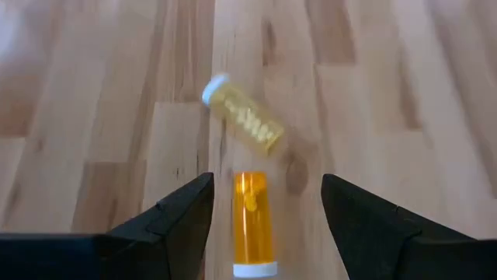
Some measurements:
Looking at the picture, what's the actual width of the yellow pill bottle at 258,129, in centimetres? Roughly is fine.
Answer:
3 cm
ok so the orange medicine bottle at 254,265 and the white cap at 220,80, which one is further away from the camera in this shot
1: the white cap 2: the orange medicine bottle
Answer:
1: the white cap
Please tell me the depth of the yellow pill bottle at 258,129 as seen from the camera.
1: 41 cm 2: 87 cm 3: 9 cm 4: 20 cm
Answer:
4: 20 cm
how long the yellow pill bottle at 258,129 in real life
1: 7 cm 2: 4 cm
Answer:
1: 7 cm
